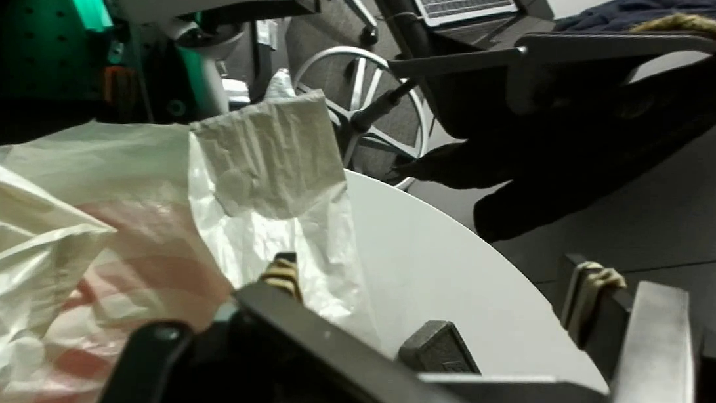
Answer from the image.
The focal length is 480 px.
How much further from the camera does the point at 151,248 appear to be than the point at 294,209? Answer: Around 9.5 cm
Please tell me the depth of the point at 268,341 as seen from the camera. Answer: Around 9.9 cm
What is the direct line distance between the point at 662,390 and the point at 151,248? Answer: Around 32.4 cm
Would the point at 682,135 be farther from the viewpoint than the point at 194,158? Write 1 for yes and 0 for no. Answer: 1
